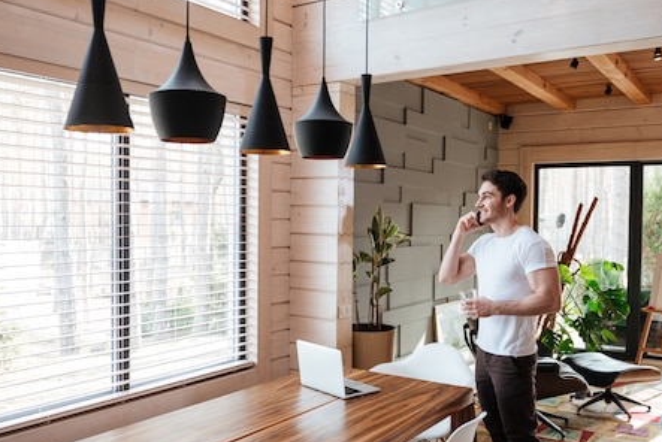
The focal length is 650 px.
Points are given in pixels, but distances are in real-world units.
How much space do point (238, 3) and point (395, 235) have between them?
1.94m

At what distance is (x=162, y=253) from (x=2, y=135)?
101 centimetres

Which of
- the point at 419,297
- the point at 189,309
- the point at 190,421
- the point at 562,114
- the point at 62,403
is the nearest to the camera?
the point at 190,421

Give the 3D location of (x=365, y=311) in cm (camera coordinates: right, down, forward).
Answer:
(27, 70, 505)

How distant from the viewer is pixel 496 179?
299cm

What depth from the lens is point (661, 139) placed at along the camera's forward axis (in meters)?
6.50

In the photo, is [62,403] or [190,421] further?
[62,403]

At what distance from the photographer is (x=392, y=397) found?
274 cm

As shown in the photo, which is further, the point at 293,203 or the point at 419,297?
the point at 419,297

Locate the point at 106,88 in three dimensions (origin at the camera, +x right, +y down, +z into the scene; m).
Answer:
(-0.64, -0.37, 1.84)

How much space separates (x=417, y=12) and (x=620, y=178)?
4.09 metres

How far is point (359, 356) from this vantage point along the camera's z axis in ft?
14.1

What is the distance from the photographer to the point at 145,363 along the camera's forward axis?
3303mm

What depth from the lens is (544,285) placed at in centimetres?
274

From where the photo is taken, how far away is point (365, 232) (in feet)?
16.6

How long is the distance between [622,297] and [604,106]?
1.97m

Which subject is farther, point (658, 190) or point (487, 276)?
point (658, 190)

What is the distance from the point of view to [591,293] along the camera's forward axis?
6826 millimetres

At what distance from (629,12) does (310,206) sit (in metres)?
2.05

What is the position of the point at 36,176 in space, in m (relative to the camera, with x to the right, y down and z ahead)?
(-1.28, -0.19, 2.81)

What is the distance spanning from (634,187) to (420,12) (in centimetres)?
409

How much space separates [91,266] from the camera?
3034mm

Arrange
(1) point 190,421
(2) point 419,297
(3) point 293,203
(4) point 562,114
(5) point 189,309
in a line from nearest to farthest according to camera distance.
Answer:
1. (1) point 190,421
2. (5) point 189,309
3. (3) point 293,203
4. (2) point 419,297
5. (4) point 562,114
